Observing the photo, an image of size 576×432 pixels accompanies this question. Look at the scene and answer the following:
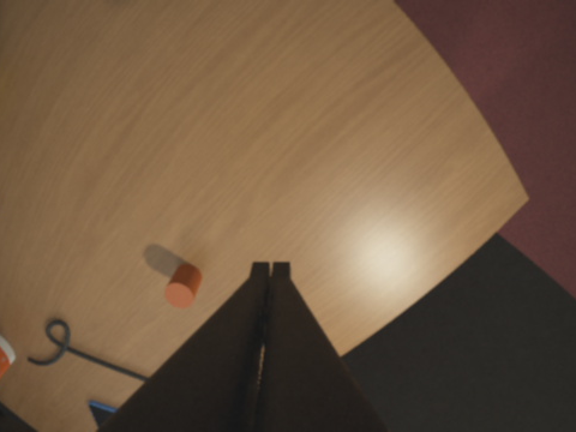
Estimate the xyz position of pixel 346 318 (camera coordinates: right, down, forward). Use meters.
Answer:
(0.055, 0.097, 0.294)

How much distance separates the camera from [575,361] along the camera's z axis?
252 millimetres

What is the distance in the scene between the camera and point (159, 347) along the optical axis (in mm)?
311

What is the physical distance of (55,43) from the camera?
20.1 centimetres

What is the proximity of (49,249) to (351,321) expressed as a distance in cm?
31.0

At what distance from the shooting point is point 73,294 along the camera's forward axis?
0.949 feet

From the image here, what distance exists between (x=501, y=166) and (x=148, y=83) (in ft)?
0.98

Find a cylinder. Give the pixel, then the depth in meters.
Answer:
(183, 286), 0.244 meters

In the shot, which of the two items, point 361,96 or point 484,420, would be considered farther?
point 484,420

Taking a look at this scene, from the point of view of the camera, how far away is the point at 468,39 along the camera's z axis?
90.0 cm

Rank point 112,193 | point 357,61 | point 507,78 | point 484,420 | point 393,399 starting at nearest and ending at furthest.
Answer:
point 357,61 < point 112,193 < point 484,420 < point 393,399 < point 507,78

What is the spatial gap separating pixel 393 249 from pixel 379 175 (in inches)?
2.61

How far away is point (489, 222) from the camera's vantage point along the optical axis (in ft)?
0.85

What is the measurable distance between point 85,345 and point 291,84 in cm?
35.9

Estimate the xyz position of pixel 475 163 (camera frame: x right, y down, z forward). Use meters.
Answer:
(0.157, -0.044, 0.240)

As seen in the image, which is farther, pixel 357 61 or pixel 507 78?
pixel 507 78

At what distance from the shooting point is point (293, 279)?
0.912ft

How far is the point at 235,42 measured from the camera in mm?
209
